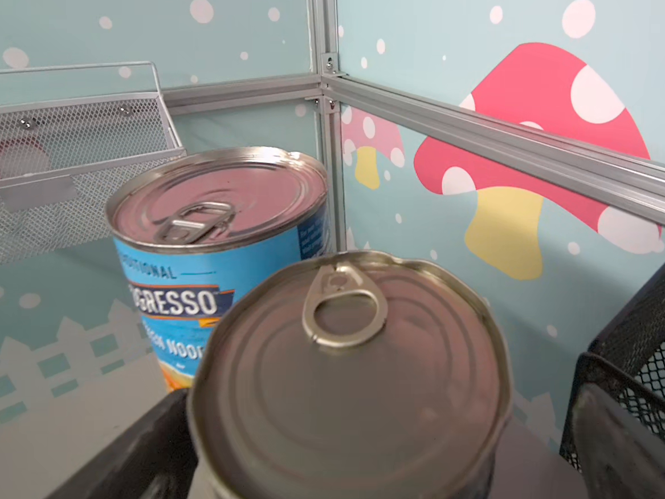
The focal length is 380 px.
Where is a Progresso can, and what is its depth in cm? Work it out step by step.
Position in the image: (215, 219)
Endpoints: (131, 292), (325, 218)
Size in pixels = √((325 − 131)² + (292 − 218)²) = 208 px
Real size ≈ 7.4 cm
Distance = focal length × real size / size in pixels = 380 × 7.4 / 208 = 13.5 cm
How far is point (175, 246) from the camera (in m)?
0.12
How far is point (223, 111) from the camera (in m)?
0.57
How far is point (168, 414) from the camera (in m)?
0.09
